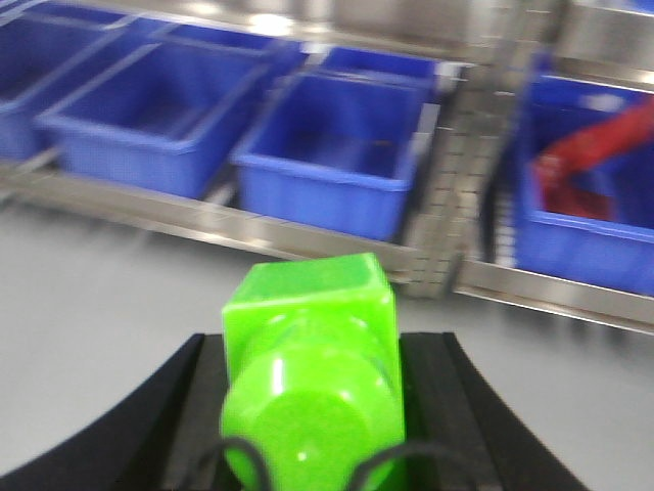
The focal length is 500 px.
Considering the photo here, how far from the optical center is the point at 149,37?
162.9 cm

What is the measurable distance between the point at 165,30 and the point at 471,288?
1.252 m

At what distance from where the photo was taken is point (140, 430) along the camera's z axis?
82mm

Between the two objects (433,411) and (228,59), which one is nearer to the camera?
(433,411)

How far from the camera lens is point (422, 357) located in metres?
0.107

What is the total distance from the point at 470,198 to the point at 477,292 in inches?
8.89

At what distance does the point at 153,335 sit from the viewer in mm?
1075

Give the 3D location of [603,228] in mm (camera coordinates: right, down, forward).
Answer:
(580, 11, 1016)

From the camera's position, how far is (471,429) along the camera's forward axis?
84mm

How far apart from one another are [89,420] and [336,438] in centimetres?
104.3

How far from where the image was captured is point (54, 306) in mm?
1413

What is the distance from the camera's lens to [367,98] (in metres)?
1.354

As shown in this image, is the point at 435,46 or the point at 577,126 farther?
the point at 577,126

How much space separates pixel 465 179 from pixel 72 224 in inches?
52.89

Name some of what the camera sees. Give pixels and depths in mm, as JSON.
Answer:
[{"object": "green block", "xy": [307, 307], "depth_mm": 99}]

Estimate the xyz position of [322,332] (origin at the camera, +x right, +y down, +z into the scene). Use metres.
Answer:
(0.002, 0.020, 0.093)

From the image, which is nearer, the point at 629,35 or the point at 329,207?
the point at 629,35

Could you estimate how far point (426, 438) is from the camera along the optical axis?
86 millimetres
